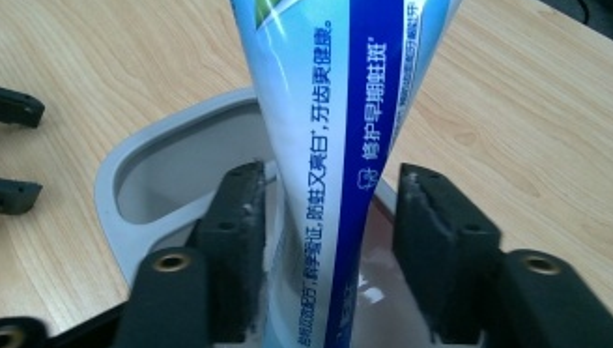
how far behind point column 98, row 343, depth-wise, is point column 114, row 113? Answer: ~22.1 cm
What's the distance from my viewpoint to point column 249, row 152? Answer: ~15.3 cm
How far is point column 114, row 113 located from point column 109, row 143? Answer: ~2.6 cm
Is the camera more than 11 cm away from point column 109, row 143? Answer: yes
